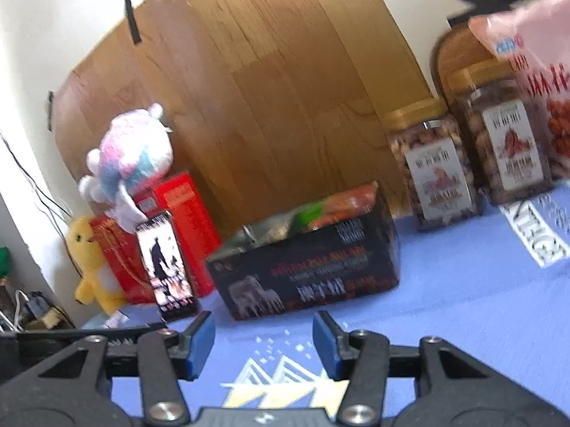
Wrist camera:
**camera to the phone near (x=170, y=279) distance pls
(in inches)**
About 18.3 inches

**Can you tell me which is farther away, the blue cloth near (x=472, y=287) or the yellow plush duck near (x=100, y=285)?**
The yellow plush duck

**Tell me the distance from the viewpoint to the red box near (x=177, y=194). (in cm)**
About 50.7 centimeters

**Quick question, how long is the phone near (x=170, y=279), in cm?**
About 15.7 centimeters

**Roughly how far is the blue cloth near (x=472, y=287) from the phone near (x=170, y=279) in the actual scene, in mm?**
About 391 millimeters

